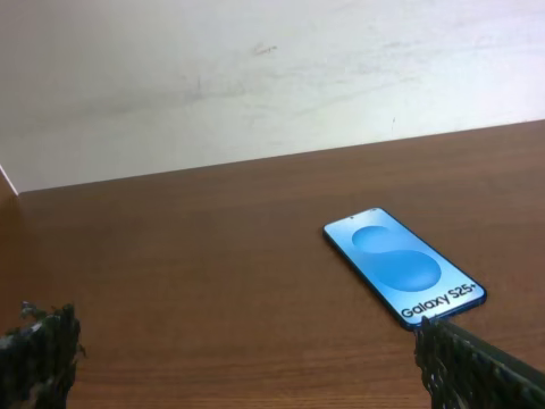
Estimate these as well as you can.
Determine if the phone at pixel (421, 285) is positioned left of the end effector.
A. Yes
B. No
B
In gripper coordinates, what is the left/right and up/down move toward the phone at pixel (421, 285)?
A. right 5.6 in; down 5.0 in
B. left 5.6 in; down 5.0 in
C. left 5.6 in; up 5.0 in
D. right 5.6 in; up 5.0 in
A
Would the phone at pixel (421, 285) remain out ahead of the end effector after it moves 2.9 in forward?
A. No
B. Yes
B
